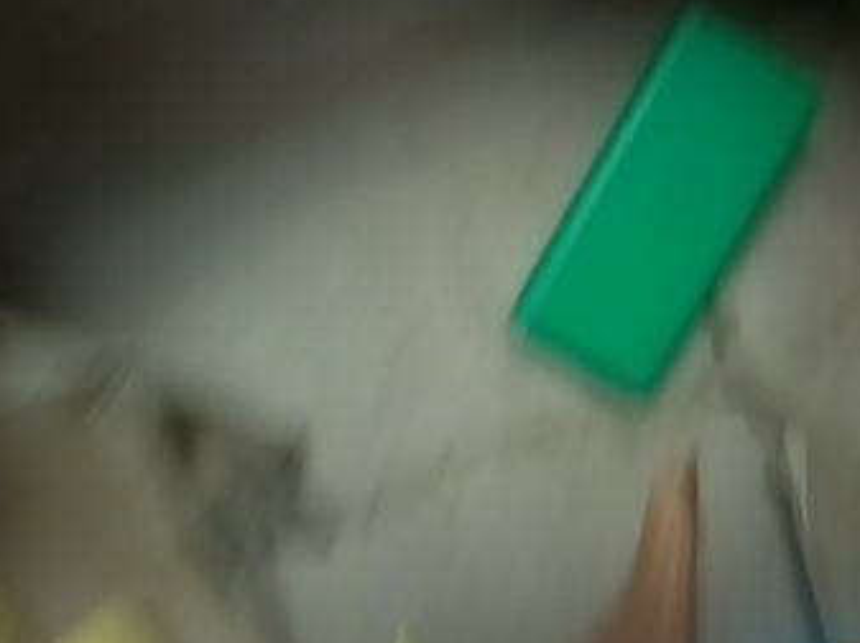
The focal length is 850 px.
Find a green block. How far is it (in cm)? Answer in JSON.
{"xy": [669, 202], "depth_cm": 15.8}
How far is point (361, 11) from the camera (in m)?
0.161
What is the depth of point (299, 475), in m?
0.163
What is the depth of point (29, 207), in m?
0.156
